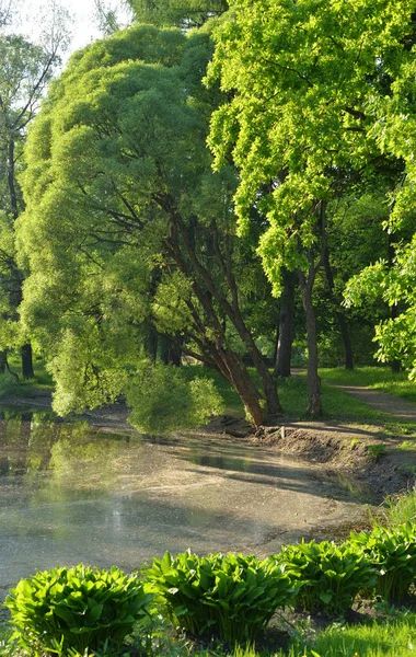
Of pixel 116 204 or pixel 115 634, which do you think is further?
pixel 116 204

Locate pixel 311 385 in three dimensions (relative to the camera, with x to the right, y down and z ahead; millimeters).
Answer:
(3338, 1854, 24344)

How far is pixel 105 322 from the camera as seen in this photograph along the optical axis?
901 inches

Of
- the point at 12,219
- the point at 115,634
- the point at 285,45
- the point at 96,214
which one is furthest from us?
the point at 12,219

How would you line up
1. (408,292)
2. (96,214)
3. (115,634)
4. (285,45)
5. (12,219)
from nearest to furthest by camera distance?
1. (115,634)
2. (408,292)
3. (285,45)
4. (96,214)
5. (12,219)

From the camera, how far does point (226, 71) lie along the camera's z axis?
1593 cm

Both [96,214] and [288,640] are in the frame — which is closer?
[288,640]

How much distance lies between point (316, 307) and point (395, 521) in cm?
2646

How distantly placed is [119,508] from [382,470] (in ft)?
21.2

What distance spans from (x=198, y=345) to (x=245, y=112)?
451 inches

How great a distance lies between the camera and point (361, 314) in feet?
123

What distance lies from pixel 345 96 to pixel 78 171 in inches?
424

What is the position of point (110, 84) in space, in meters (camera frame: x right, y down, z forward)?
(-2.96, -7.36, 22.81)

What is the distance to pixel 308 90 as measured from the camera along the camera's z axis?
46.1ft

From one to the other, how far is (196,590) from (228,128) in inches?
493

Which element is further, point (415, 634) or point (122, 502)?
point (122, 502)

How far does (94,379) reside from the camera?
2319cm

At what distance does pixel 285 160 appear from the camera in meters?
15.5

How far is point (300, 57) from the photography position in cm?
1393

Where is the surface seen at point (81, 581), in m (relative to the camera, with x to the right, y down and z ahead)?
(-0.96, 1.93, 5.75)

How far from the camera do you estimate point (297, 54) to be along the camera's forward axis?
46.3ft

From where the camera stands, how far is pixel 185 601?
20.2 feet

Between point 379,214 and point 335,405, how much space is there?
12311 mm
